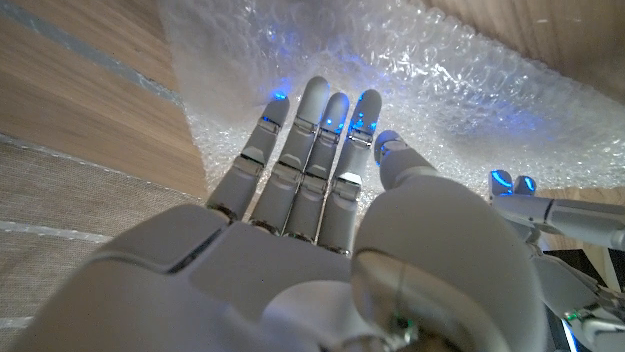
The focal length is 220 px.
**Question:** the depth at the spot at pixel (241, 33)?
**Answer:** 14.7 centimetres

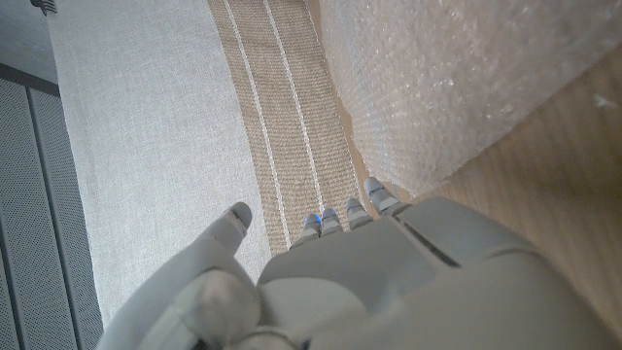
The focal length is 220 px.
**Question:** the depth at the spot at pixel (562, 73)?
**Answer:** 7.7 centimetres

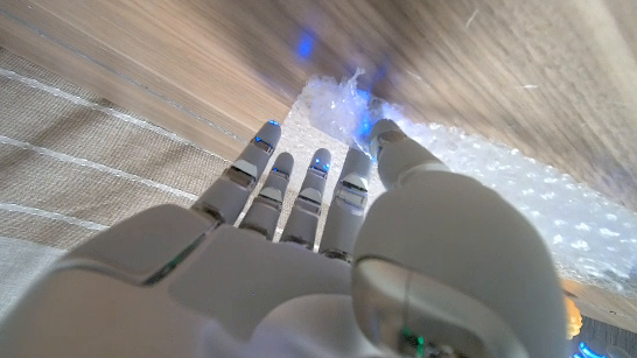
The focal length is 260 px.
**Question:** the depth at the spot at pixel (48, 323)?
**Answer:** 4.6 centimetres

